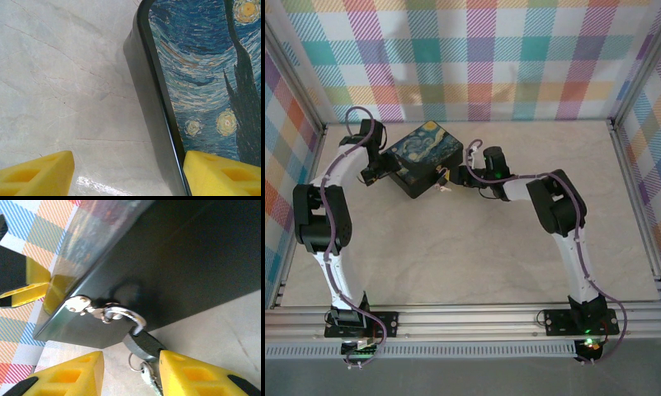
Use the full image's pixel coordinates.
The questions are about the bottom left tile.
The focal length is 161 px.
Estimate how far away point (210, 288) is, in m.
0.092
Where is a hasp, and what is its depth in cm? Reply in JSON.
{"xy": [79, 304], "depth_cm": 9.8}
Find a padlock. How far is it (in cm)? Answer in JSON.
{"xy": [142, 343], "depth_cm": 11.5}
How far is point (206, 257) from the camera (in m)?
0.073
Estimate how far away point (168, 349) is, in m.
0.129
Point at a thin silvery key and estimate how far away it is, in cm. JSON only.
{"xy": [147, 373], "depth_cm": 13.0}
